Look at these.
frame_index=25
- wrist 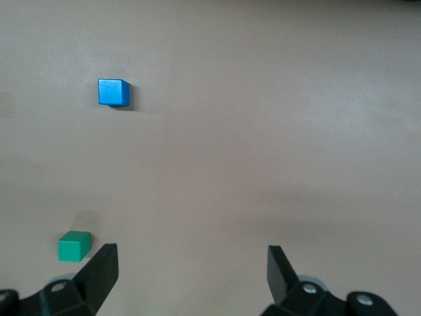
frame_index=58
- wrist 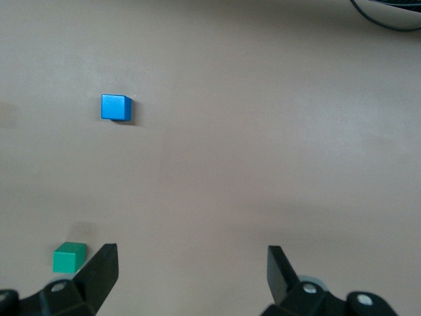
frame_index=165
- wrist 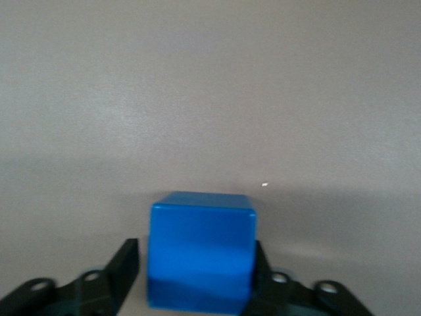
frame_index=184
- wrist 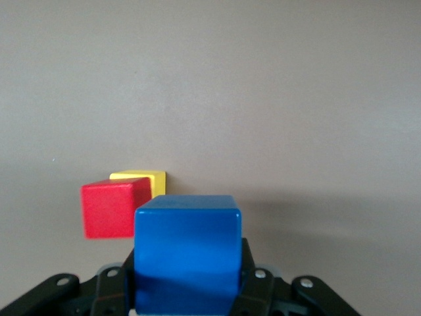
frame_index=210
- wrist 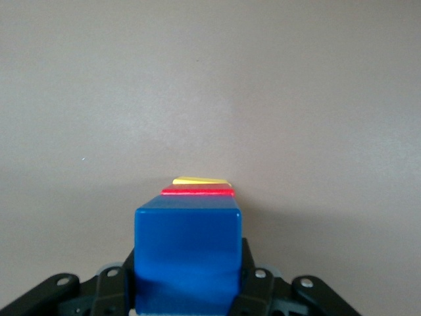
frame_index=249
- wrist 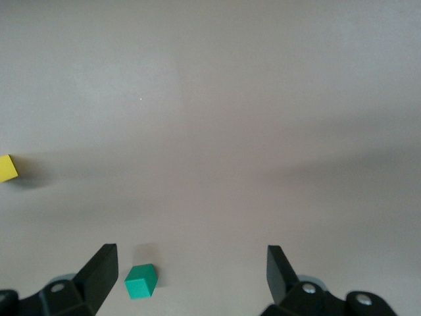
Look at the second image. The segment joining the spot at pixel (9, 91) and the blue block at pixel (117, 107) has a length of 0.26 meters.
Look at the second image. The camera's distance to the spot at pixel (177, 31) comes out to 0.56 meters.
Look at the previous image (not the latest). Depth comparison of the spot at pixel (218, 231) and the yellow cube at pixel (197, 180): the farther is the yellow cube at pixel (197, 180).
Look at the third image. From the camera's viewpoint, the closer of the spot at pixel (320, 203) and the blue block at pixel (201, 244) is the blue block at pixel (201, 244).
